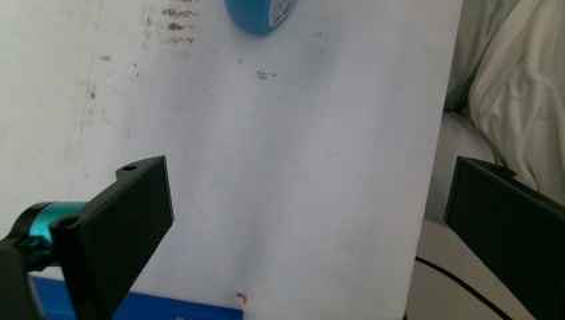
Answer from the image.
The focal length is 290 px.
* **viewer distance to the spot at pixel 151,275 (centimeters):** 23.6
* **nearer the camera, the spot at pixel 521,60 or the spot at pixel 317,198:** spot at pixel 317,198
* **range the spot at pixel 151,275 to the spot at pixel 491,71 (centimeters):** 43.8
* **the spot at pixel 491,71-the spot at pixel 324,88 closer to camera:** spot at pixel 324,88
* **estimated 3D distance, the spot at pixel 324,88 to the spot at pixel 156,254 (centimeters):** 19.5
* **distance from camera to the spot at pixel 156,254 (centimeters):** 23.6
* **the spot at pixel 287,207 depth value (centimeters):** 24.4
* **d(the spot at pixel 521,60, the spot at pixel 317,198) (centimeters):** 30.8
